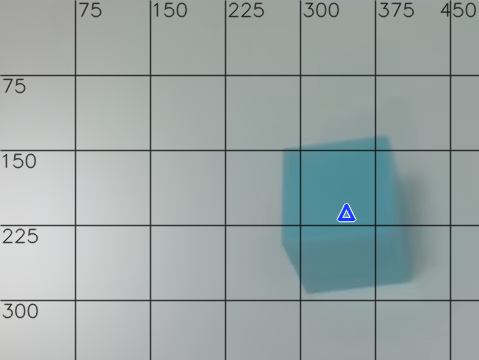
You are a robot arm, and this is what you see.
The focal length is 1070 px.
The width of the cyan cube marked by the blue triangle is 0.042 m.
